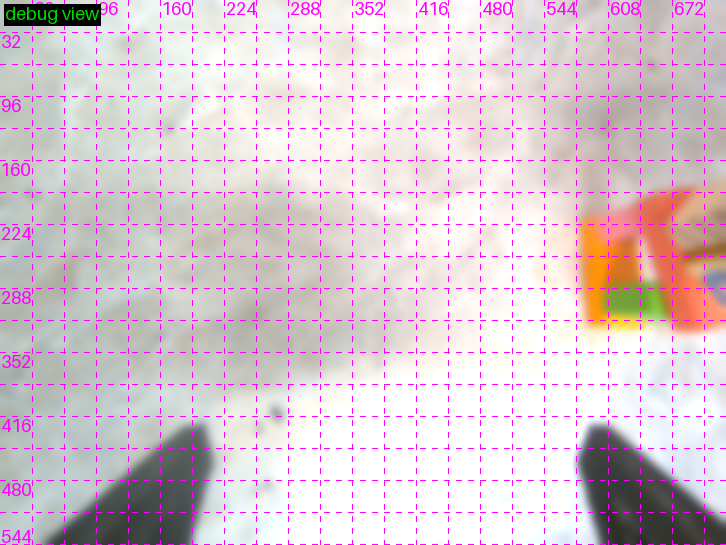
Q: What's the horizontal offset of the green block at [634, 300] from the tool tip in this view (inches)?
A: right by 4.7
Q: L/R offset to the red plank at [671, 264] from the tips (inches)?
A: right by 5.0
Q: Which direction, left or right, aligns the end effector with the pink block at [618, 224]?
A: right
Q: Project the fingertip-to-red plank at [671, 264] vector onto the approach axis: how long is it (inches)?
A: 3.6
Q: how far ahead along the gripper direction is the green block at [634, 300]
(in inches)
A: 3.8
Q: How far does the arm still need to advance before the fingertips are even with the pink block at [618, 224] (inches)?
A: 5.0
